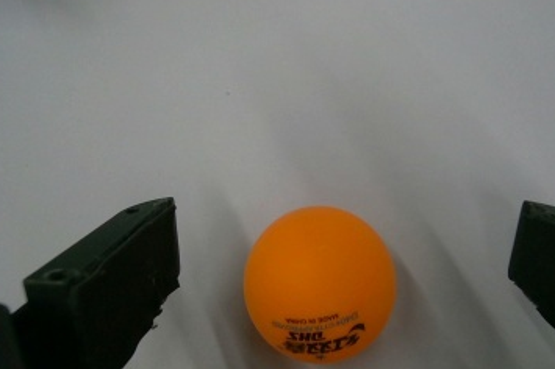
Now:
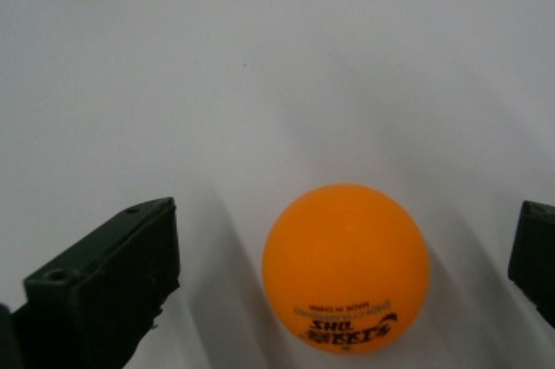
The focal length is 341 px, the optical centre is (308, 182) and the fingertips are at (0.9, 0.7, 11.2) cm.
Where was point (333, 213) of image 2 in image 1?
[308, 233]
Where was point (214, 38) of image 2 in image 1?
[201, 62]
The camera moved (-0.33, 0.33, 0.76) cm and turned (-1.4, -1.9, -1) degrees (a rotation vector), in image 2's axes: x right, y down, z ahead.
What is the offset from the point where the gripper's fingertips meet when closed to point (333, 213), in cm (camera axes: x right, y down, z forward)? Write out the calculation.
Match in image 1: (308, 233)
Lens distortion: small
Corrected for the turn = (308, 233) rotated by (1.4, 1.9, 1) degrees = (318, 225)
Disparity in x = 318 - 333 = -15 px
Pixels from centre = 318 - 308 = 10 px
Depth = (focal length · move right - pixels from centre · move ahead) / disparity = (341 · (-0.33) - 10 · 0.76) / (-15) = (-112.53 - 7.6) / (-15) = -120.13 / (-15) = 8.0 cm
Right of the camera = (x - centre x) · depth / focal length = (333 - 308) · 8.0 / 341 = 0.6 cm
Down from the camera = (y - centre y) · depth / focal length = (213 - 182) · 8.0 / 341 = 0.7 cm
From the fingertips = (right, down, depth) - fingertips = (0.6, 0.7, 8.0) - (0.9, 0.7, 11.2) = (-0.3, 0.0, -3.2) cm
Would closing now pinch that exact spot? maybe
